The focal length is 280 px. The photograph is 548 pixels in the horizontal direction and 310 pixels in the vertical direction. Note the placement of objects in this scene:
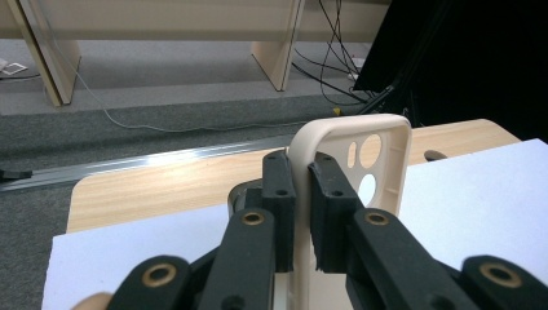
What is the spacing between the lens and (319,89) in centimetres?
194.4

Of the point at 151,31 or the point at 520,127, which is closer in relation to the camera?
the point at 520,127

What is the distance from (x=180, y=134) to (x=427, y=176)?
123.4 centimetres

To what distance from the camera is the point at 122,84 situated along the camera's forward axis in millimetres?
1690

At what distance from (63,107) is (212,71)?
0.894 meters

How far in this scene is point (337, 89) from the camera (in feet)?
6.399

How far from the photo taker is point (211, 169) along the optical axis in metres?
0.397

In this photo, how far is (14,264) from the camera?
89.0cm

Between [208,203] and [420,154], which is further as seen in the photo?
[420,154]

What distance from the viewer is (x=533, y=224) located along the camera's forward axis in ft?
1.267

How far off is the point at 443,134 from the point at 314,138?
1.810ft

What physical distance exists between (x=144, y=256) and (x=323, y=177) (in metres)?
0.251

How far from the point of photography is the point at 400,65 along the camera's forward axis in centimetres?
144.2

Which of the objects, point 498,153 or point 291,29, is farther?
point 291,29

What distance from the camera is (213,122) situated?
153.4cm

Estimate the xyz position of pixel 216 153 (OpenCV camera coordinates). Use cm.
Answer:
(-27.7, -1.1, 135.9)

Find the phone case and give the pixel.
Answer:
(381, 158)

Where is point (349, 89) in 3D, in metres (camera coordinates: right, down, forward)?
(0.536, -0.464, 1.981)
